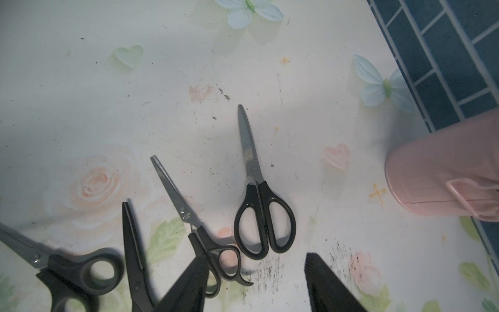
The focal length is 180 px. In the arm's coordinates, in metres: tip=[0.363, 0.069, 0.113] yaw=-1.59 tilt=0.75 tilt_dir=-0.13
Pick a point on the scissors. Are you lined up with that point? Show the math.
Scissors: pixel (258, 191)
Where the gripper would land if lowered straight down: (242, 237)
Gap right in the image: about 0.018 m
Gap up in the image: about 0.046 m
Image right, in the arm's axes = (cos(yaw), sin(yaw)) = (cos(-1.59), sin(-1.59)) = (-0.019, -1.000)
Image up, in the arm's axes = (-sin(yaw), cos(yaw)) = (1.000, -0.019)
Move = gap right * image right + gap up * image up = 0.018 * (-0.019, -1.000) + 0.046 * (1.000, -0.019) = (0.046, -0.019) m
Target = tip + move = (0.363, 0.069) + (0.046, -0.019) = (0.409, 0.050) m
Length of the move = sqrt(0.046^2 + (-0.019)^2) = 0.050 m
Lined up (within 0.02 m)? 0.050 >= 0.02, so no
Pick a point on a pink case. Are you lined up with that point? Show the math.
Pink case: pixel (442, 170)
Where the gripper would land if lowered straight down: (242, 237)
Gap right in the image: about 0.193 m
Gap up in the image: about 0.062 m
Image right, in the arm's axes = (cos(yaw), sin(yaw)) = (cos(-1.59), sin(-1.59)) = (-0.019, -1.000)
Image up, in the arm's axes = (-sin(yaw), cos(yaw)) = (1.000, -0.019)
Move = gap right * image right + gap up * image up = 0.193 * (-0.019, -1.000) + 0.062 * (1.000, -0.019) = (0.058, -0.194) m
Target = tip + move = (0.363, 0.069) + (0.058, -0.194) = (0.421, -0.125) m
Length of the move = sqrt(0.058^2 + (-0.194)^2) = 0.202 m
Lined up (within 0.02 m)? 0.202 >= 0.02, so no
